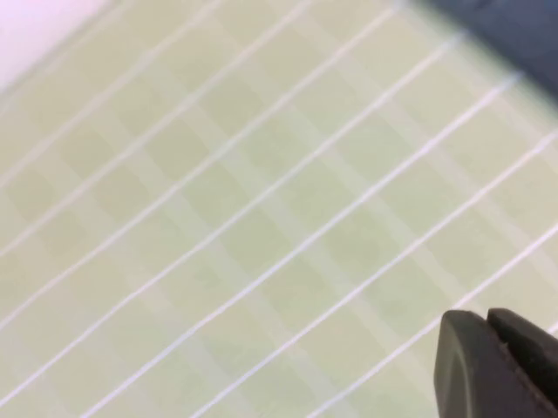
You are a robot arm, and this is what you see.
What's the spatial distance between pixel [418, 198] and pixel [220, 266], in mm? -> About 145 mm
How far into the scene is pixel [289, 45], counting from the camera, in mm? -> About 400 mm
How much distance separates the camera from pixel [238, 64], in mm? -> About 401 mm
